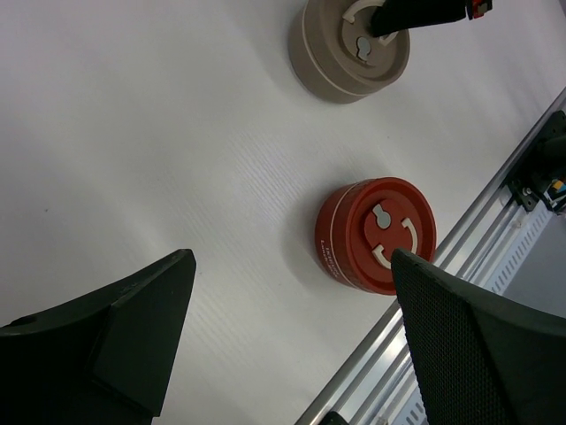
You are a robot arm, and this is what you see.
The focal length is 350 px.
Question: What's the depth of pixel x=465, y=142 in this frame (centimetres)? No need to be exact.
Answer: Roughly 48 centimetres from the viewpoint.

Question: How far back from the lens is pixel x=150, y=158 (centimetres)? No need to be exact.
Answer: Its depth is about 30 centimetres.

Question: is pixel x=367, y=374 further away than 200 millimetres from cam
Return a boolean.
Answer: True

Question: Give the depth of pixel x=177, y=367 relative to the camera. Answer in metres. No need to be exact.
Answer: I'd say 0.30 metres.

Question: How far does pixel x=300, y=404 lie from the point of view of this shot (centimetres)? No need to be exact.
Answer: Pixel x=300, y=404 sits about 35 centimetres away.

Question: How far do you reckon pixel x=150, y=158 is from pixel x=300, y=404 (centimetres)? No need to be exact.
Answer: Just about 28 centimetres.

